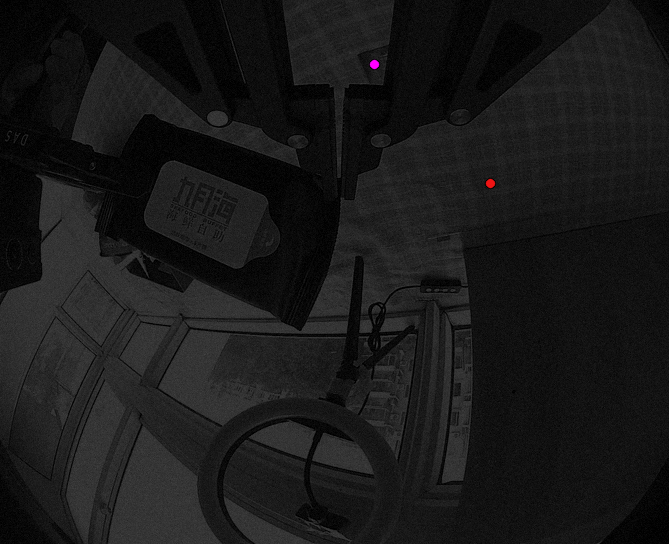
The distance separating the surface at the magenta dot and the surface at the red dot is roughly 7 inches.
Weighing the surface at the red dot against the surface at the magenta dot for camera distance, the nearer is the surface at the magenta dot.
